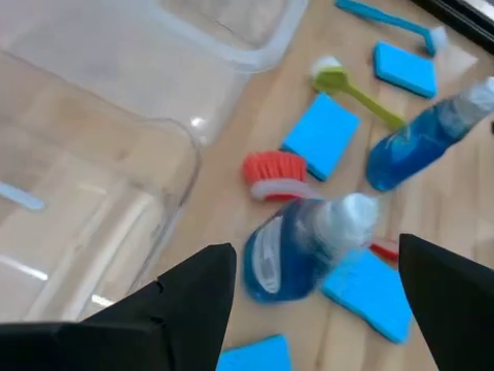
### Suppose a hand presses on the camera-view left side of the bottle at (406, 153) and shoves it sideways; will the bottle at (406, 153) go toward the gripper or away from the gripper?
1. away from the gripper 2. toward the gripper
1.

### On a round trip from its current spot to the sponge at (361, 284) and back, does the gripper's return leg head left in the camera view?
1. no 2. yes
2.

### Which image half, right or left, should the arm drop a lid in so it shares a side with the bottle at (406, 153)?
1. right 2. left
1.

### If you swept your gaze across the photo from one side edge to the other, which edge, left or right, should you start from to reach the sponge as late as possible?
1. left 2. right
1.

